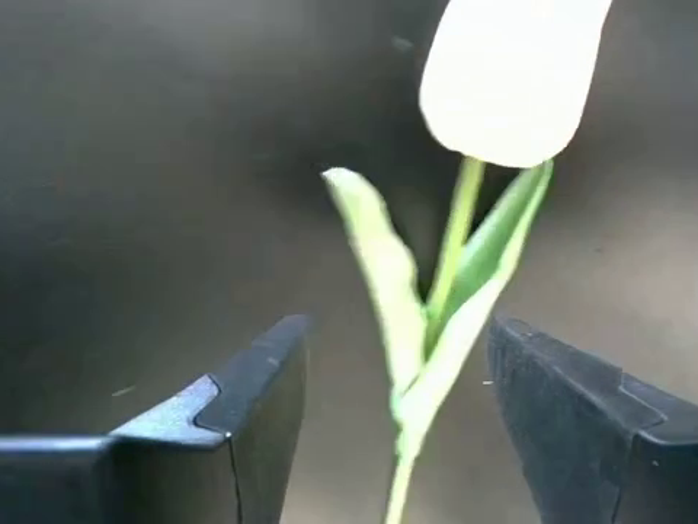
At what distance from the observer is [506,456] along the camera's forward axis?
0.533ft

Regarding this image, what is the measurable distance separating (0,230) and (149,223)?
0.051 metres

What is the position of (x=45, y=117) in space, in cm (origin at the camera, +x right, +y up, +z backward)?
(-8.5, 4.1, -13.4)

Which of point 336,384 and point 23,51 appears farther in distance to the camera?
point 336,384

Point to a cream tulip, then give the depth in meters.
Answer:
[506,73], 0.089 meters

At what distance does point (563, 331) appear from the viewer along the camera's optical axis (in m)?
0.139

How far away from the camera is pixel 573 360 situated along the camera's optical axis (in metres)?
0.079

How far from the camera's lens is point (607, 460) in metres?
0.064

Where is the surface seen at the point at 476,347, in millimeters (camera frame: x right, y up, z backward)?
(39, -26, -145)

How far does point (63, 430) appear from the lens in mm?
187

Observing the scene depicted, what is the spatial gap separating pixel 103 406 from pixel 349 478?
9.5 cm

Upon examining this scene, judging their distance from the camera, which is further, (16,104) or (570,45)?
(16,104)

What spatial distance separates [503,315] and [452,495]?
0.079m

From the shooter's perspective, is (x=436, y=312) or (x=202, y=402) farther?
(x=436, y=312)

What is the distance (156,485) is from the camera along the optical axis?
0.041 m

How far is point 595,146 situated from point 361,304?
0.078m

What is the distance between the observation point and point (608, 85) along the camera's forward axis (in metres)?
0.111

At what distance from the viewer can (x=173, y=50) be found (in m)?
0.122
